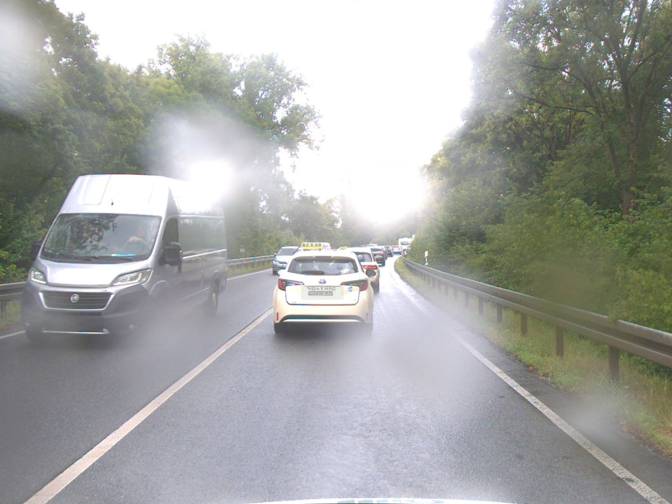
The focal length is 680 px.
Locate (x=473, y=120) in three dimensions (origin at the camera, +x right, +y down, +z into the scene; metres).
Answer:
(6.42, -5.84, 31.43)

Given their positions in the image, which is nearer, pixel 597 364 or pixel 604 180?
pixel 597 364

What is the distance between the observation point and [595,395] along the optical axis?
21.7ft

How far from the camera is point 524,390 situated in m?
7.27

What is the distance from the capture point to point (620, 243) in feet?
38.8

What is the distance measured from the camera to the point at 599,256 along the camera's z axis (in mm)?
12488

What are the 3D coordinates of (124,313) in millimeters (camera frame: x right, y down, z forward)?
(-3314, 914, 10739)

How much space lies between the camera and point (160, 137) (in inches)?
1327

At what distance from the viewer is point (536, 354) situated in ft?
29.6

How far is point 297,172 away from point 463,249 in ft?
183

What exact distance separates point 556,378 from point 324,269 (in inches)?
204

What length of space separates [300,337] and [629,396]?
5.88m

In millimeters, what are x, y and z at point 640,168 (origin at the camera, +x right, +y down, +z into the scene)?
(9739, -2545, 21417)

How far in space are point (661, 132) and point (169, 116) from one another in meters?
22.3

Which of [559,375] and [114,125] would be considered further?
[114,125]

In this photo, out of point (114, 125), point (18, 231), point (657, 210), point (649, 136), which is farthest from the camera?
point (114, 125)

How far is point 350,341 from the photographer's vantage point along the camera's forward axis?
36.4 feet

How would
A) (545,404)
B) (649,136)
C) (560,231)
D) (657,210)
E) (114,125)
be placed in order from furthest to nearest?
(114,125), (649,136), (560,231), (657,210), (545,404)

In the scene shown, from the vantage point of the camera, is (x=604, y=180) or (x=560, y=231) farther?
(x=604, y=180)

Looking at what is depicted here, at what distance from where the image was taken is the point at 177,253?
11632 millimetres

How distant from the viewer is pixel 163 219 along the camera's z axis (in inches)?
475

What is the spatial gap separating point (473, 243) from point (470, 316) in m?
15.0

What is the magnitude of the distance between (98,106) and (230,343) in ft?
50.9
